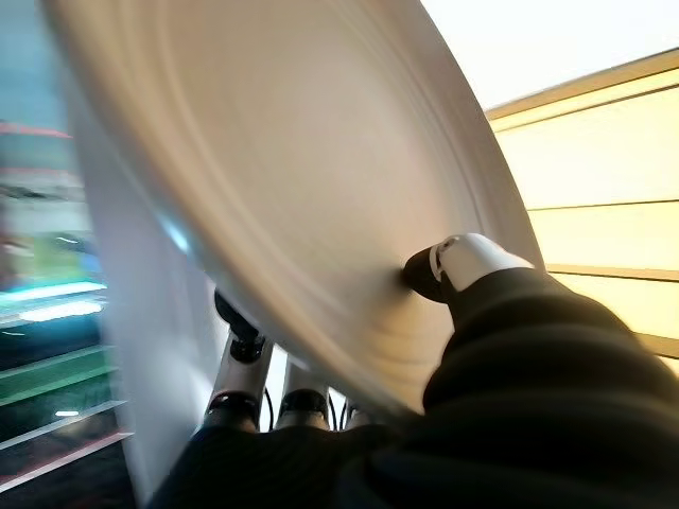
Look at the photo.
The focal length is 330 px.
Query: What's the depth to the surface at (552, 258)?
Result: 81.6 cm.
